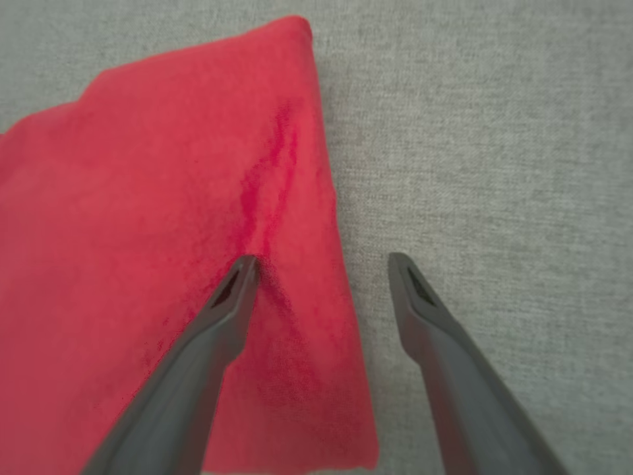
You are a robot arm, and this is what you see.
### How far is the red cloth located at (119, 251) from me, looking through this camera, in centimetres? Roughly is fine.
Somewhere near 11 cm.

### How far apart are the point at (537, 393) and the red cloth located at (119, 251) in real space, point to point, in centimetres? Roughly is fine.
Somewhere around 14 cm.

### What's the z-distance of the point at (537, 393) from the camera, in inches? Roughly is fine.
4 in from the camera.

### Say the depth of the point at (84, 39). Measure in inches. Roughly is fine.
6 in, roughly.

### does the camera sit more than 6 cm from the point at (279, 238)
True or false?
True.

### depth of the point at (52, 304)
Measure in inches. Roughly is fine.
I'd say 4 in.

